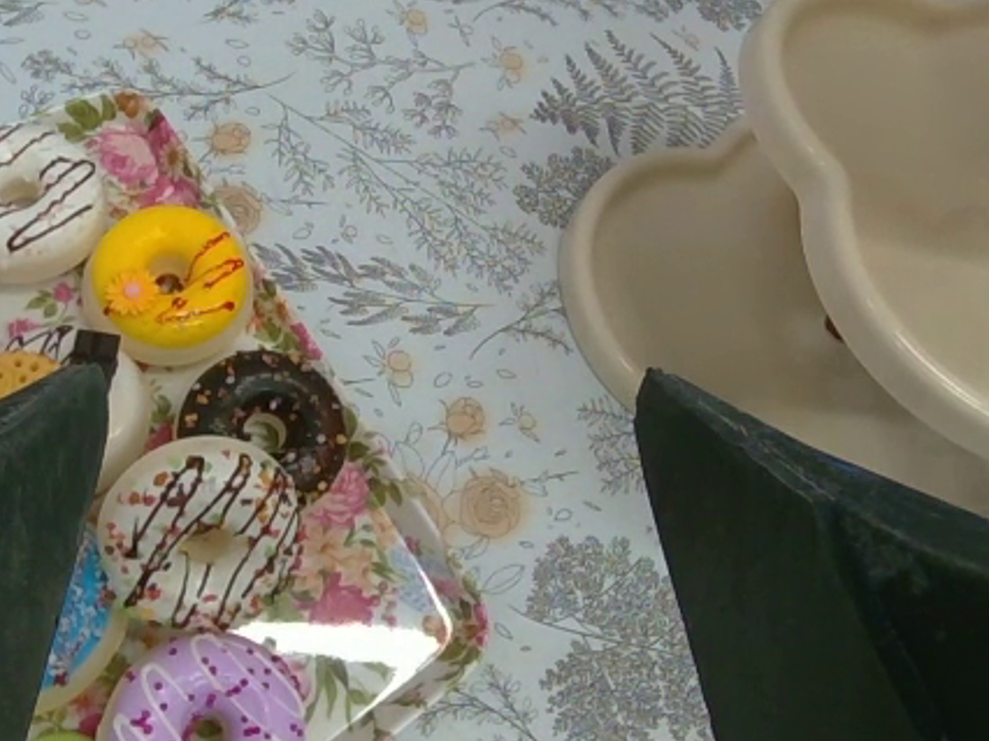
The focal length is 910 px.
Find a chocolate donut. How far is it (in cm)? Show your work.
Position in the image: (272, 389)
Edge pixels: (201, 377), (344, 450)
Size in pixels = sqrt((344 - 201)^2 + (450 - 377)^2) = 161 px
Real size: about 6.2 cm
Depth = focal length * real size / size in pixels = 910 * 6.2 / 161 = 35.0 cm
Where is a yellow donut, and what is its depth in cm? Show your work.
Position in the image: (170, 284)
Edge pixels: (87, 286), (251, 286)
Size in pixels = 251 - 87 = 164 px
Real size: about 6.5 cm
Depth = focal length * real size / size in pixels = 910 * 6.5 / 164 = 36.1 cm
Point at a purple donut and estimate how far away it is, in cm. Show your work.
Position in the image: (200, 739)
Edge pixels: (98, 731), (302, 731)
Size in pixels = 302 - 98 = 204 px
Real size: about 6.7 cm
Depth = focal length * real size / size in pixels = 910 * 6.7 / 204 = 29.9 cm
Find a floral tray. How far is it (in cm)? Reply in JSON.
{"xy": [381, 623], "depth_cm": 35.7}
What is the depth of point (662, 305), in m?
0.449
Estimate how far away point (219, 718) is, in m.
0.305
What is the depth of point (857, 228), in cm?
31.7
